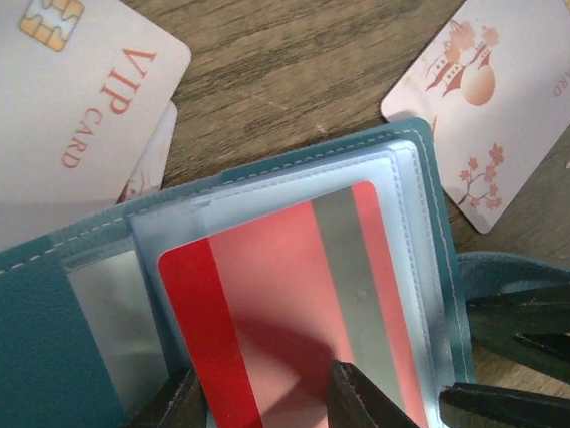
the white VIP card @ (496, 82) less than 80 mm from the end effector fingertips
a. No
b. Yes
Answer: a.
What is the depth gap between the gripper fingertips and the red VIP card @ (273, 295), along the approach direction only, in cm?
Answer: 0.5 cm
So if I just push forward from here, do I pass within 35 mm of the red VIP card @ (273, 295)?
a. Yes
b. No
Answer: a.
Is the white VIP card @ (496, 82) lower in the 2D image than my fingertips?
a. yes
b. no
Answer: b.
